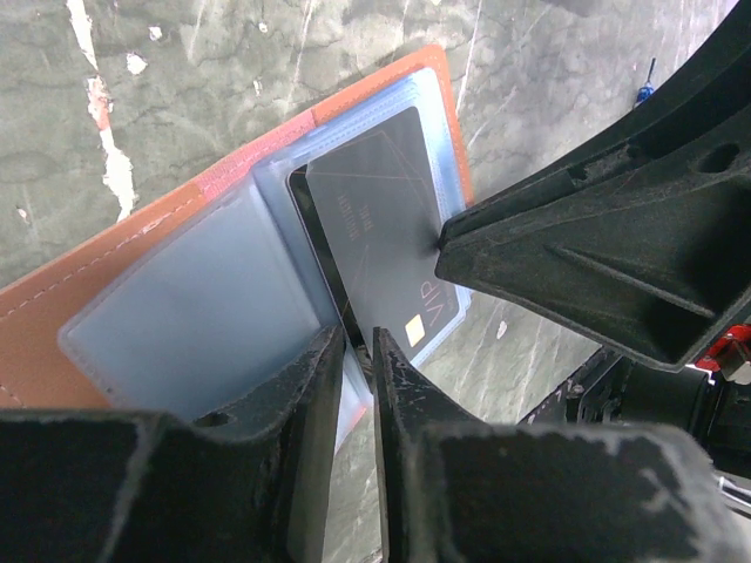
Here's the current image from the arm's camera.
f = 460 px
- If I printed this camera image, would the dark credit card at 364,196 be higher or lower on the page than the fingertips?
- higher
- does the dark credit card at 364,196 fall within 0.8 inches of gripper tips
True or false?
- false
